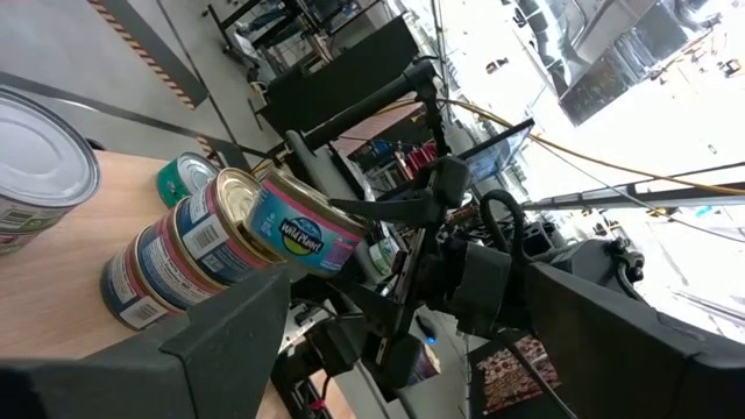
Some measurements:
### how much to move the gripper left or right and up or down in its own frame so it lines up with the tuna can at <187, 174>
Left by 218 mm / down by 45 mm

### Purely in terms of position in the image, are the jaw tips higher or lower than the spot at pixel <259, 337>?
Higher

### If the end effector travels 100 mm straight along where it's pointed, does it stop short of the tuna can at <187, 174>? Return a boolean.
True

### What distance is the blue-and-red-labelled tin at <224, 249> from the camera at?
264 mm

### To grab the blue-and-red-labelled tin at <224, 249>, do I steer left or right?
Left

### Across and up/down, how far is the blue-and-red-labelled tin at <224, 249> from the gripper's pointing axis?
Left by 117 mm / down by 59 mm

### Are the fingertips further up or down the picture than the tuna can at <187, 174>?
Down

